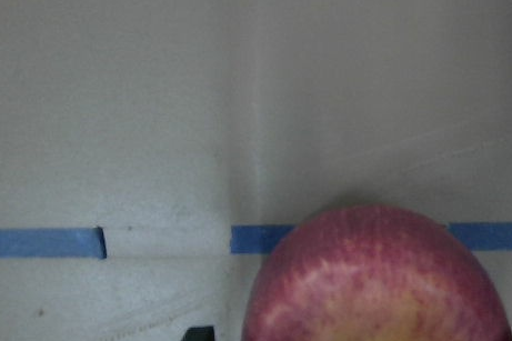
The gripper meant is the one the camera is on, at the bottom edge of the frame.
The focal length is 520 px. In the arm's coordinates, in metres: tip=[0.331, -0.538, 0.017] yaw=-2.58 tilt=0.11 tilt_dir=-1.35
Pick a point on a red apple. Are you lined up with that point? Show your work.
Red apple: at (375, 317)
Where the gripper would land: (369, 334)
Gap right in the image ≈ -0.002 m
Gap up in the image ≈ 0.020 m
Image right, in the arm's axes = (cos(yaw), sin(yaw)) = (cos(-2.58), sin(-2.58)) = (-0.846, -0.533)
Image up, in the arm's axes = (-sin(yaw), cos(yaw)) = (0.533, -0.846)
Move = gap right × image right + gap up × image up = -0.002 × (-0.846, -0.533) + 0.020 × (0.533, -0.846) = (0.012, -0.016) m
Target = tip + move = (0.331, -0.538) + (0.012, -0.016) = (0.343, -0.554) m
Distance to move = √(0.012² + (-0.016)²) = 0.02000 m
Lined up (within 0.02 m)? 0.02000 ≥ 0.02, so no
